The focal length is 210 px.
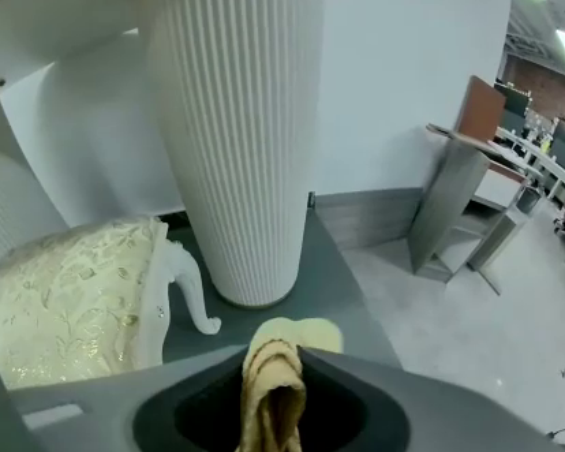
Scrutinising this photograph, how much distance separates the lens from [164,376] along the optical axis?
0.06 meters

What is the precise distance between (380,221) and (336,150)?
0.54 meters

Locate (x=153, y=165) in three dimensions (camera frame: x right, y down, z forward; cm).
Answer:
(-45.3, -22.2, 64.8)

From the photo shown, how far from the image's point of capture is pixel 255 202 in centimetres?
33.7

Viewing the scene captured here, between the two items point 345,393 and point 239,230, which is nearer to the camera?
point 345,393

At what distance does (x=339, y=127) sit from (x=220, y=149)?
65.1 centimetres

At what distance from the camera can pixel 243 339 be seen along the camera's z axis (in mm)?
505

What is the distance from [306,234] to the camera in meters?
0.83

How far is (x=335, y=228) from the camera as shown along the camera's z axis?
107.5cm

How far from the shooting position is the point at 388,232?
3.954 ft

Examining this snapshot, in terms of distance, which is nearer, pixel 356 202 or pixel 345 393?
pixel 345 393

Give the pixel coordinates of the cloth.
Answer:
(262, 443)

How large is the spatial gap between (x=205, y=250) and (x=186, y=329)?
264 millimetres

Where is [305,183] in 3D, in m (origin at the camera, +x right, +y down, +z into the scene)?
(0.042, -0.079, 0.381)

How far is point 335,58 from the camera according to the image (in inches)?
23.81

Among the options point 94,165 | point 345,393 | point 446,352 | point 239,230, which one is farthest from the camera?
point 446,352

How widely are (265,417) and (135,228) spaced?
244mm

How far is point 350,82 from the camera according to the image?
66.8 cm
